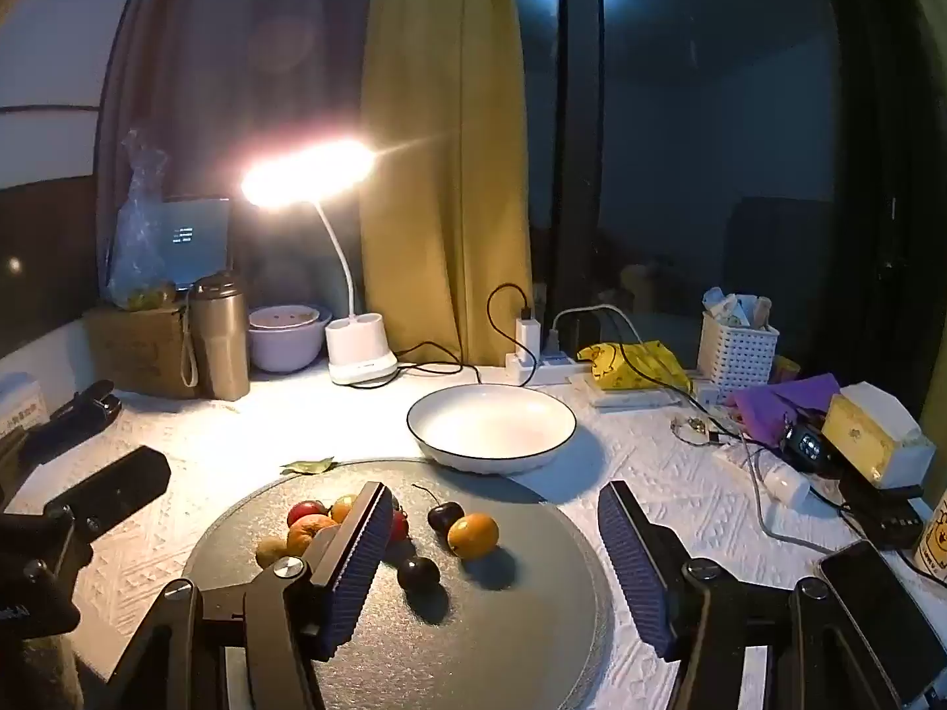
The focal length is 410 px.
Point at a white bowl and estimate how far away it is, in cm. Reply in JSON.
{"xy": [469, 427], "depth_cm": 45.2}
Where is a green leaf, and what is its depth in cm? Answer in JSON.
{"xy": [322, 466], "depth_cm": 37.0}
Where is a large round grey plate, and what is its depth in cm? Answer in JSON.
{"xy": [465, 683], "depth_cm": 18.3}
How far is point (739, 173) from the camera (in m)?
0.604
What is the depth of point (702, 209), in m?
0.629
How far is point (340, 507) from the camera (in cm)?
28.0
